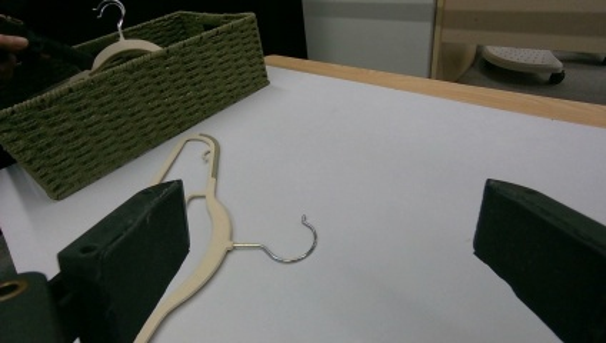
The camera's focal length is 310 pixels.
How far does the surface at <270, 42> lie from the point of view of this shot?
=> ~1479 mm
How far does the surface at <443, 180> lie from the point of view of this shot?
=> ~311 mm
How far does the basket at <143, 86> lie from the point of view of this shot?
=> ~418 mm
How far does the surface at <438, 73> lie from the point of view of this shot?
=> ~1487 mm
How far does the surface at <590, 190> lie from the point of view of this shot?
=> ~270 mm
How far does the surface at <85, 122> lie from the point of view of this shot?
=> ~382 mm
